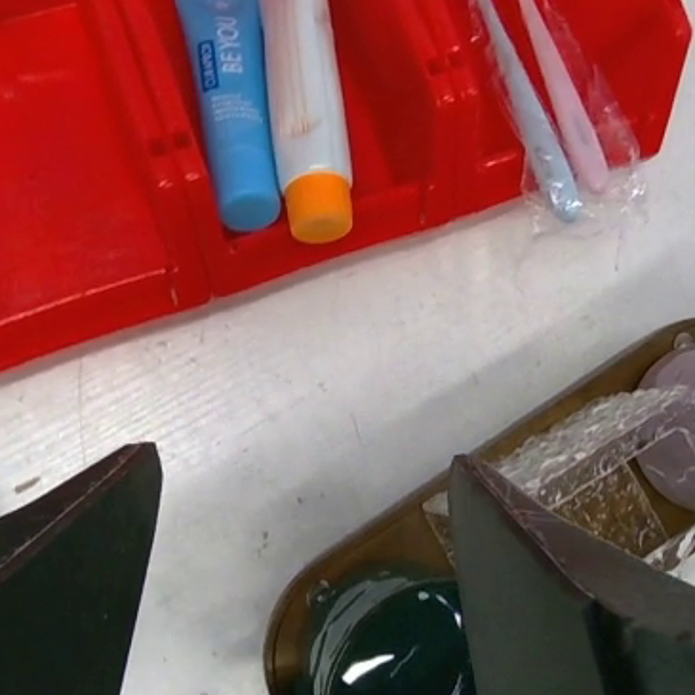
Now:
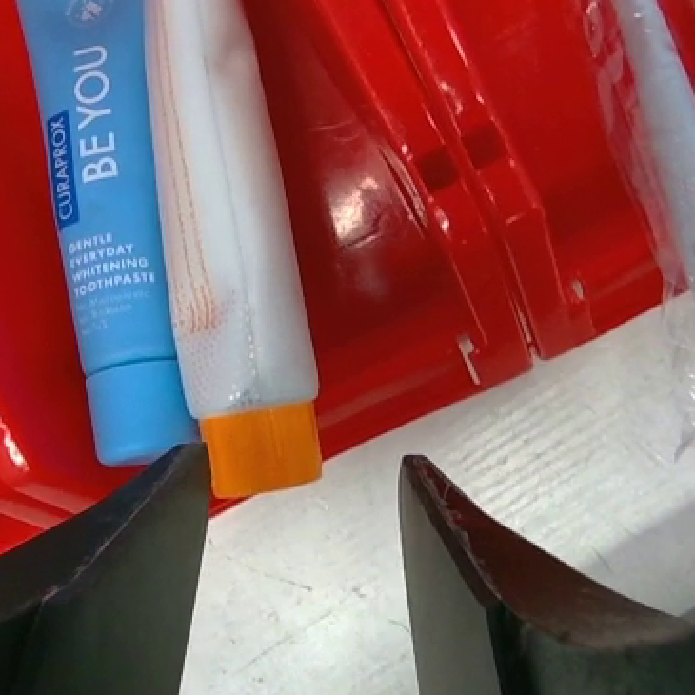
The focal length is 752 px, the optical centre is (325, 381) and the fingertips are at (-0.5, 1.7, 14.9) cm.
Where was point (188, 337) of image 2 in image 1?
[289, 140]
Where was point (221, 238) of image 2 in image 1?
[317, 93]
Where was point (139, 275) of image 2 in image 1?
[255, 116]
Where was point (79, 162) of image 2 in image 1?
[219, 62]
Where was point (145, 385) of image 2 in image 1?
[258, 164]
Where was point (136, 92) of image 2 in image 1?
[253, 39]
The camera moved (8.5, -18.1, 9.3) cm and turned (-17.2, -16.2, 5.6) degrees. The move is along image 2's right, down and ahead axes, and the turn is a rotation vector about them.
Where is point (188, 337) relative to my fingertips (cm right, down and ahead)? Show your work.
Same point in image 1: (289, 140)
Lens distortion: small
Without the rotation = (289, 140) rotated by (17.2, 16.2, -5.6) degrees = (477, -162)
Disparity in y = -162 - 337 = -499 px
Pixels from centre = -162 - 381 = -543 px
Depth = (focal length * move down - pixels from centre * move ahead) / disparity = (752 * (-18.1) - (-543) * 9.3) / (-499) = (-13611.2 - (-5049.9)) / (-499) = -8561.3 / (-499) = 17.2 cm
Right of the camera = (x - centre x) * depth / focal length = (188 - 325) * 17.2 / 752 = -3.1 cm
Down from the camera = (y - centre y) * depth / focal length = (337 - 381) * 17.2 / 752 = -1.0 cm
Offset = (right, down, depth) - fingertips = (-3.1, -1.0, 17.2) - (-0.5, 1.7, 14.9) = (-2.6, -2.7, 2.3) cm
Is that point where the fingertips would close? no
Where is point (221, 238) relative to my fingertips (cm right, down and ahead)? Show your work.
Same point in image 1: (317, 93)
Lens distortion: small
Without the rotation = (317, 93) rotated by (17.2, 16.2, -5.6) degrees = (508, -237)
Disparity in y = -237 - 238 = -475 px
Pixels from centre = -237 - 381 = -618 px
Depth = (focal length * move down - pixels from centre * move ahead) / disparity = (752 * (-18.1) - (-618) * 9.3) / (-475) = (-13611.2 - (-5747.4)) / (-475) = -7863.8 / (-475) = 16.6 cm
Right of the camera = (x - centre x) * depth / focal length = (221 - 325) * 16.6 / 752 = -2.3 cm
Down from the camera = (y - centre y) * depth / focal length = (238 - 381) * 16.6 / 752 = -3.2 cm
Offset = (right, down, depth) - fingertips = (-2.3, -3.2, 16.6) - (-0.5, 1.7, 14.9) = (-1.8, -4.9, 1.7) cm
Is that point where the fingertips would close? no
